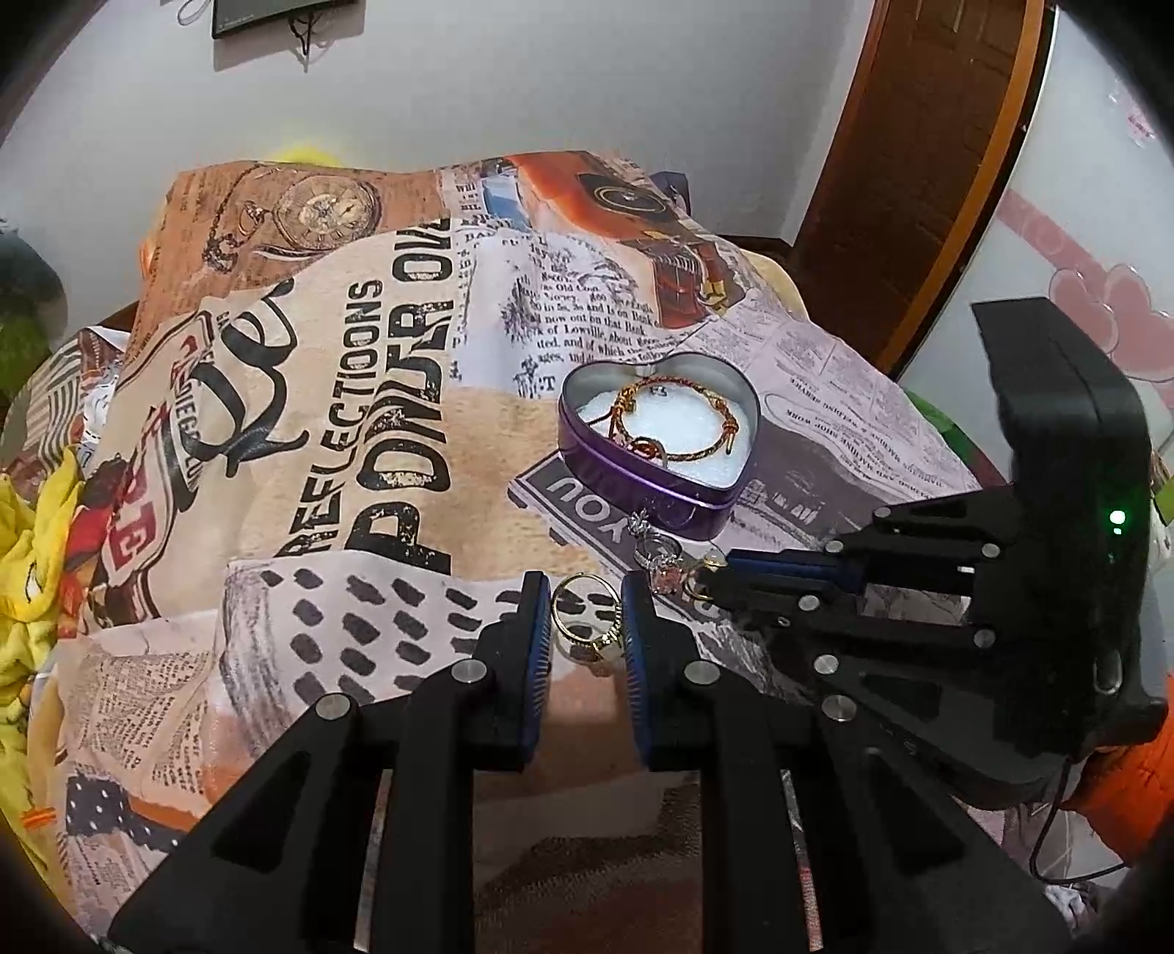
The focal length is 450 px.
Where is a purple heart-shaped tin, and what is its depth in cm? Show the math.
Pixel: (646, 481)
Edges: (558, 419), (752, 457)
Apparent size = √((752 − 558)² + (457 − 419)²) = 198 px
Physical size ≈ 9.1 cm
Distance from the camera = focal length × physical size / apparent size = 450 × 9.1 / 198 = 20.7 cm
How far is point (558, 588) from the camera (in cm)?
17.0
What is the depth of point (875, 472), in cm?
23.5
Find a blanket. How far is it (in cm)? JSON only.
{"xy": [353, 412], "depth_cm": 20.7}
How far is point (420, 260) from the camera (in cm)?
26.6
